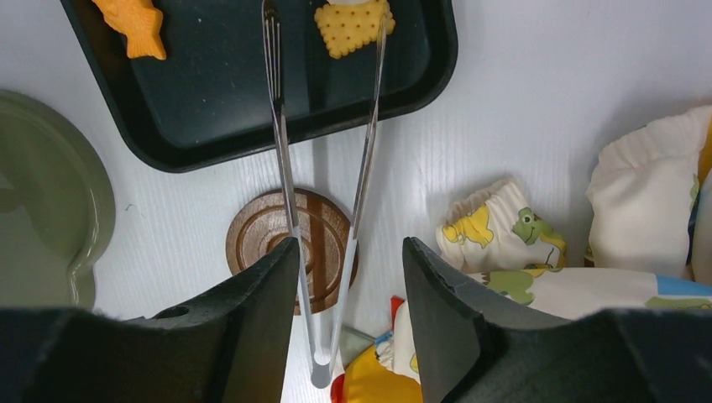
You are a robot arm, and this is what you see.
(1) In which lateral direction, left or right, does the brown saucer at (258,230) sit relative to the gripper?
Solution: left
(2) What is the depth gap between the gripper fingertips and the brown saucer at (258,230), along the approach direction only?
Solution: 8.4 centimeters
